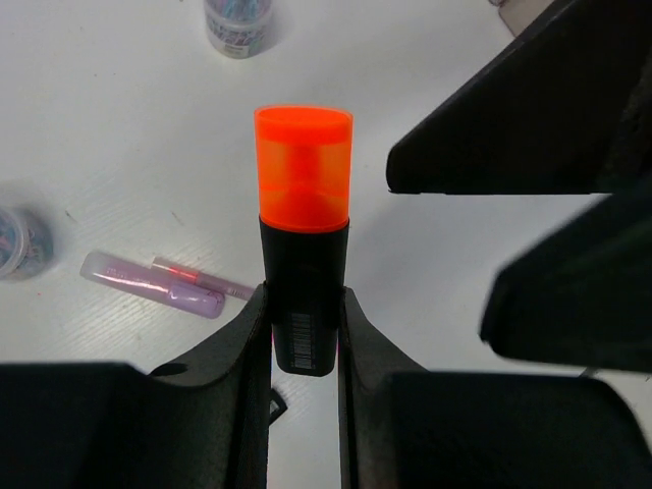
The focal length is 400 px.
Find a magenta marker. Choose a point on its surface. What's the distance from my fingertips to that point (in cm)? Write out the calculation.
Where the fingertips would meet: at (308, 294), depth ≈ 14.9 cm
Magenta marker: at (157, 285), depth ≈ 33.6 cm
Forward = object depth - fingertip depth = 33.6 - 14.9 = 18.7 cm
Right of the fingertips ≈ -13.5 cm
Down from the fingertips ≈ 1.5 cm
Total distance = √(forward² + right² + down²) = √(18.7² + (-13.5)² + 1.5²) = 23.1 cm
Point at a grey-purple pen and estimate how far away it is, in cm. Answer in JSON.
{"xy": [186, 274], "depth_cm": 34.7}
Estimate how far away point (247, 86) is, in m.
0.378
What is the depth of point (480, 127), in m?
0.106
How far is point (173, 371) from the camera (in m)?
0.073
